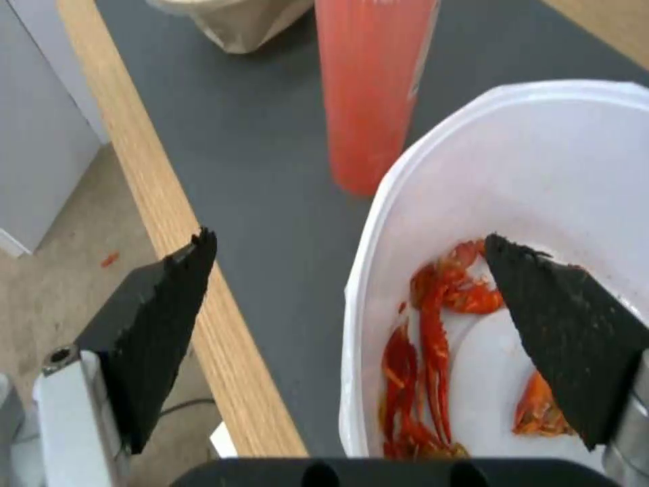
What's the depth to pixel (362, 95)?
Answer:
191 millimeters
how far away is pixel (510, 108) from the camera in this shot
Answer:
174 millimeters
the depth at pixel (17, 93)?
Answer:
1052 millimeters
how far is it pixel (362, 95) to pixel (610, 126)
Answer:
129 millimeters
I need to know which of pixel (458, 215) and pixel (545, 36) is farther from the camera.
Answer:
Pixel (545, 36)
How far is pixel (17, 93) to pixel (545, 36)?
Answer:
1430 millimeters
